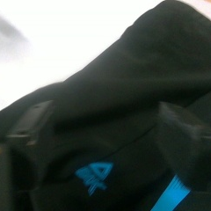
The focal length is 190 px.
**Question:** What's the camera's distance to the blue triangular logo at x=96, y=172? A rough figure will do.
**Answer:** About 17 centimetres

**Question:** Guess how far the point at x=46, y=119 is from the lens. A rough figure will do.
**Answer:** About 8 centimetres

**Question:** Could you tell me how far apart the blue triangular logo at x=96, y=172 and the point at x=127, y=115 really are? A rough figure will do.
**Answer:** About 7 centimetres

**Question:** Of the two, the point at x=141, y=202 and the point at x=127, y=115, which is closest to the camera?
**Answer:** The point at x=141, y=202

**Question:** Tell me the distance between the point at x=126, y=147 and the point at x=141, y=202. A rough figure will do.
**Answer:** About 5 centimetres

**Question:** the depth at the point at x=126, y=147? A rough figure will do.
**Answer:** About 18 centimetres

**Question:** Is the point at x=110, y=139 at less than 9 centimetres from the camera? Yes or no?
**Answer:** No

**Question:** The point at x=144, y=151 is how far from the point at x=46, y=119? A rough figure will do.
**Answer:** About 12 centimetres

